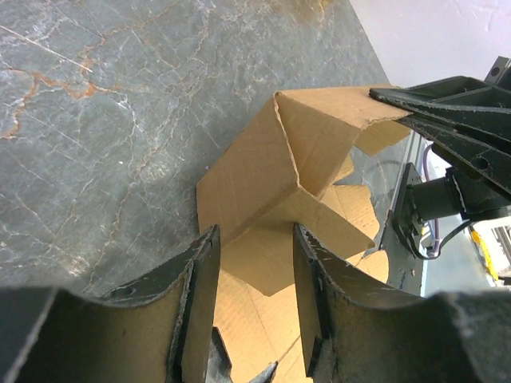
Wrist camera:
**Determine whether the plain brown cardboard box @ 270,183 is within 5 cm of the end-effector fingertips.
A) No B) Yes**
B) Yes

